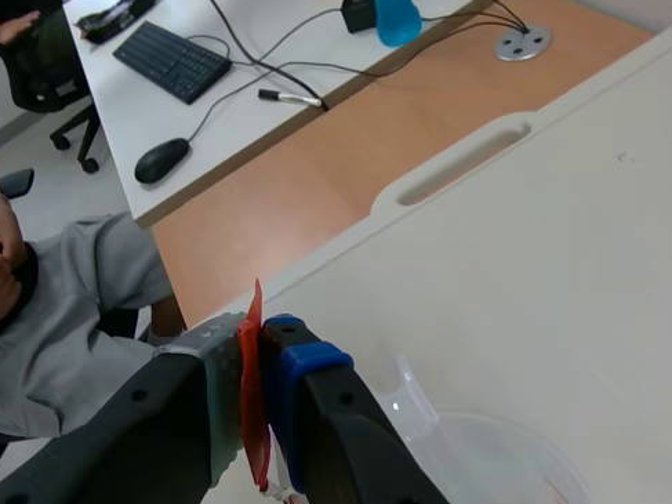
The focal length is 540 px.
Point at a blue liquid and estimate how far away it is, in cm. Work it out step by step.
Pixel: (400, 22)
Edge pixels: (377, 21), (420, 18)
Size in pixels = sqrt((420 - 377)**2 + (21 - 18)**2) = 43 px
Actual size ~ 6.7 cm
Distance = focal length * actual size / size in pixels = 540 * 6.7 / 43 = 84.1 cm
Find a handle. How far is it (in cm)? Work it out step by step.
Pixel: (433, 177)
Edge pixels: (372, 214), (535, 112)
Size in pixels = sqrt((535 - 372)**2 + (214 - 112)**2) = 192 px
Actual size ~ 13.4 cm
Distance = focal length * actual size / size in pixels = 540 * 13.4 / 192 = 37.7 cm
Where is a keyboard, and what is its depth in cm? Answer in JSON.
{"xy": [170, 60], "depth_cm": 109.9}
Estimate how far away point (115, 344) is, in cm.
103.6
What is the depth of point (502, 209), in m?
0.34
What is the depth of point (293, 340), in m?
0.11
